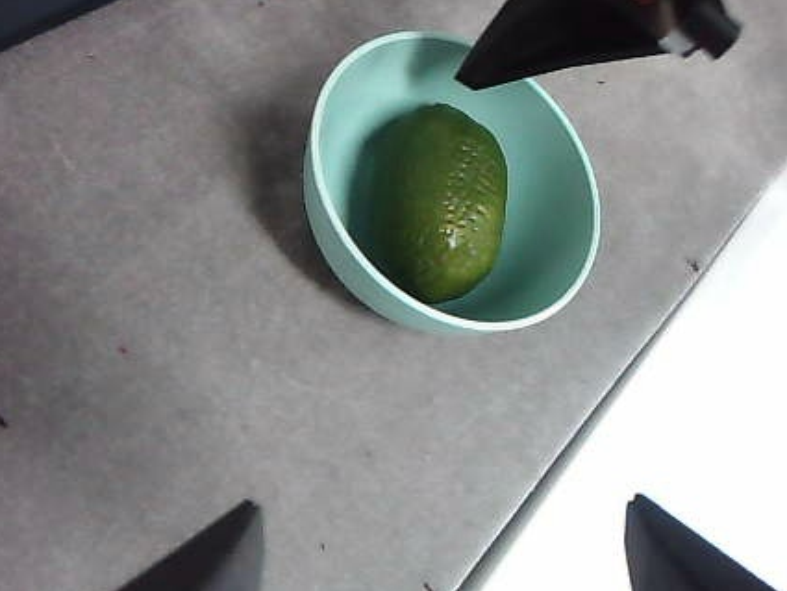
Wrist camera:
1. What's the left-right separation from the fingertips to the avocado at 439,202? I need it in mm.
It comes to 4 millimeters to the left.
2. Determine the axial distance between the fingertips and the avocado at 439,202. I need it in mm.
About 205 millimeters, forward only.
